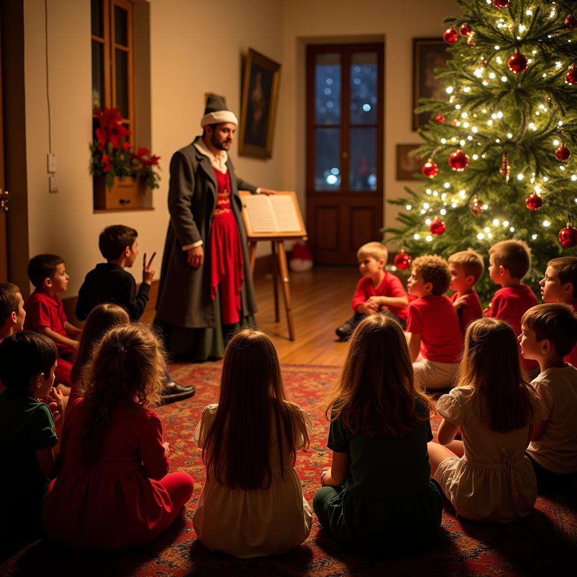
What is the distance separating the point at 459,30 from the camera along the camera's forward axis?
4.56 metres

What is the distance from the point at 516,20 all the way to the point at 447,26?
16.8 ft

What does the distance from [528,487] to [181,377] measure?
2401mm

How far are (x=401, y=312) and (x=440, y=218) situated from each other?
662mm

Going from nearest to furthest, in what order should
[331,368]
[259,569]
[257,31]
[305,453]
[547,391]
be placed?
[259,569]
[547,391]
[305,453]
[331,368]
[257,31]

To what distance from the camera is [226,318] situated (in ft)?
16.4

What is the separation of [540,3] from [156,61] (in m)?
3.30

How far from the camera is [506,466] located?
7.91 feet

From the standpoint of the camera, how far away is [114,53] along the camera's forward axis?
5.96 metres

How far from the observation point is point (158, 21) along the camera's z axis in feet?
21.0

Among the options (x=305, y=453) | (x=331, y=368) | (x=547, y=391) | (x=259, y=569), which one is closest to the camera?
(x=259, y=569)

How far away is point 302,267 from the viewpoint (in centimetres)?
1005

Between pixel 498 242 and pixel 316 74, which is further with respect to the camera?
pixel 316 74

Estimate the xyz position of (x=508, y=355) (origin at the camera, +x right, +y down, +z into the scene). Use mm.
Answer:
(682, 207, 2367)

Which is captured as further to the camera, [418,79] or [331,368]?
[418,79]

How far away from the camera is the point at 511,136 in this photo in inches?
187

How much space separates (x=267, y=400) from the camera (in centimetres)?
216

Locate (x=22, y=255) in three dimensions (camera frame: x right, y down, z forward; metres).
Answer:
(-1.62, -0.20, 4.66)

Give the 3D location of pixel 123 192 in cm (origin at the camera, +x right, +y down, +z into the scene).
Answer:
(-126, -73, 582)

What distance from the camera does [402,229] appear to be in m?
5.11

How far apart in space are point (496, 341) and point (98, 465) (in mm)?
1252

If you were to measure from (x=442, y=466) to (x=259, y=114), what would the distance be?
7153 millimetres

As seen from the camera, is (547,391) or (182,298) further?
(182,298)
